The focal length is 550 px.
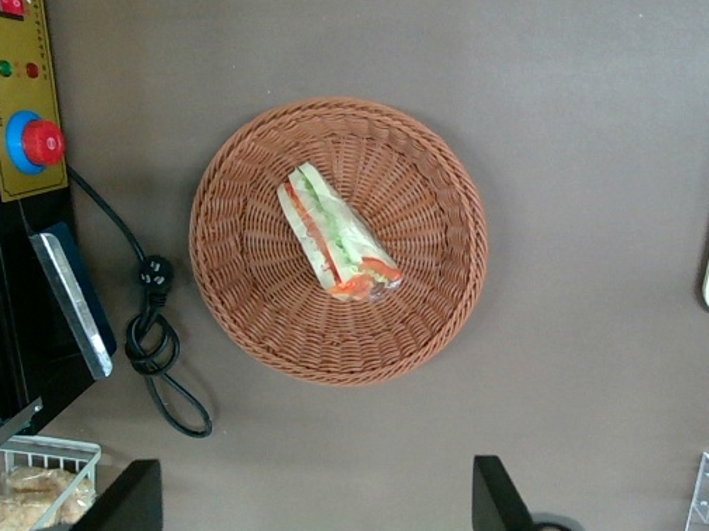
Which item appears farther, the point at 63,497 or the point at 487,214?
the point at 63,497

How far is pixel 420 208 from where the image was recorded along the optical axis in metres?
0.555

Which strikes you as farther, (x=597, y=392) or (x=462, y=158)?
(x=597, y=392)

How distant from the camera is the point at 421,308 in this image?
0.578m

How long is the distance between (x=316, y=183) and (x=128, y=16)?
252 millimetres

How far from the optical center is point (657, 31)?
497mm

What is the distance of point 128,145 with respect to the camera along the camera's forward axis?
586mm

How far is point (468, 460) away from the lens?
2.139 feet

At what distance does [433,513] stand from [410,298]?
29.2cm

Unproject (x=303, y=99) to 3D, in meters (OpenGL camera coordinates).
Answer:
(-0.051, 0.169, -0.552)

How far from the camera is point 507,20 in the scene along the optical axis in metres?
0.509

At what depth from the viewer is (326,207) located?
50.5 centimetres

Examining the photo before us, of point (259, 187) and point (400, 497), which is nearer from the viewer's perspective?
point (259, 187)

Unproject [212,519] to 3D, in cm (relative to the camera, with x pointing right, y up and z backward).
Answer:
(-18.0, -32.3, -71.4)

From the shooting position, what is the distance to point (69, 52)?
1.854 feet

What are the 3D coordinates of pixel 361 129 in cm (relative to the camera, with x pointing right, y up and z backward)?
(0.7, 13.2, -52.8)

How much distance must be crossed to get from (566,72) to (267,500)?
607mm

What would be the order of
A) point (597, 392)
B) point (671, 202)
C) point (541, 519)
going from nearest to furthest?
point (671, 202) → point (597, 392) → point (541, 519)

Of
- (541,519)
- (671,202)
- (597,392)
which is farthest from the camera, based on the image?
(541,519)

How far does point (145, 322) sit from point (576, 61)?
0.532 metres

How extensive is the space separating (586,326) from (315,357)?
0.985 feet

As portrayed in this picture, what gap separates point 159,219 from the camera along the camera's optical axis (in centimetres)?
60.5

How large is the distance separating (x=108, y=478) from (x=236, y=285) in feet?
1.088
